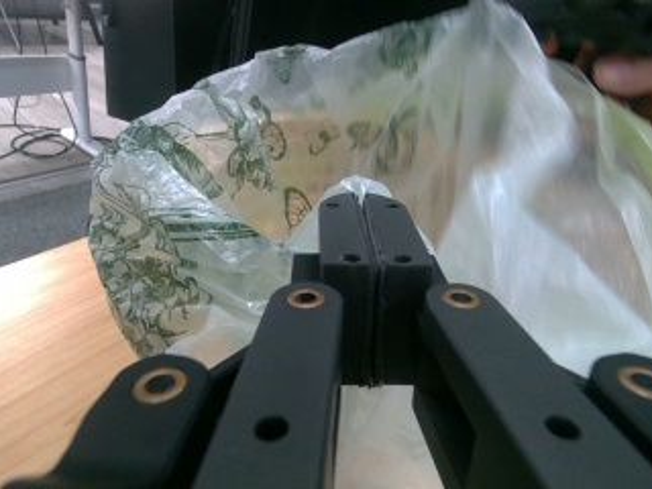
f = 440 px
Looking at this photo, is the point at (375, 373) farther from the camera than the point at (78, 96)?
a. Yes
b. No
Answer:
b
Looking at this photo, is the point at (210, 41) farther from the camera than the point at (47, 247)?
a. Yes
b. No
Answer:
a
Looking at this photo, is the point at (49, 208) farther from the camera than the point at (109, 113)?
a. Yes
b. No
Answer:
b
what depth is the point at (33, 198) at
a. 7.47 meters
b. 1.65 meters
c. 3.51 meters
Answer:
b
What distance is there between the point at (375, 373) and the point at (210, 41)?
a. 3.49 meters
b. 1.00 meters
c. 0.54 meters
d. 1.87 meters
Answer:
d
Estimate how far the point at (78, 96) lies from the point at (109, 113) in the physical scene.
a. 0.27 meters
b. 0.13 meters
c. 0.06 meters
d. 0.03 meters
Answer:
a
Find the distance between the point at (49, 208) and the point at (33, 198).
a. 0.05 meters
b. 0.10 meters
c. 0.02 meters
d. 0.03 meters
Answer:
b
